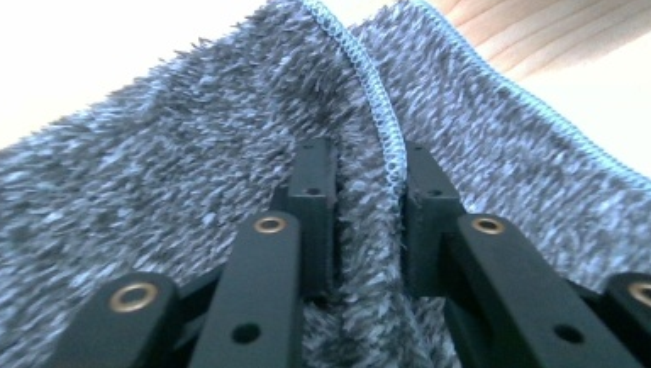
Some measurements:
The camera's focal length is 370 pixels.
### Identify whichever of the cloth @ x=370, y=202 and the spot at pixel x=205, y=58 lies farther from the camera.
The spot at pixel x=205, y=58.

### Say the depth of the spot at pixel x=428, y=226.
About 7.9 cm.

### 10 cm: is the spot at pixel x=273, y=221 farther than that from the camera? Write 1 for yes and 0 for no.
0

### distance from camera to the spot at pixel x=48, y=97?
About 12.4 cm.

### Let me know the depth of the spot at pixel x=568, y=85.
About 13.1 cm.

### which of the spot at pixel x=226, y=307 and the spot at pixel x=572, y=248 does the camera see from farther away
The spot at pixel x=572, y=248.

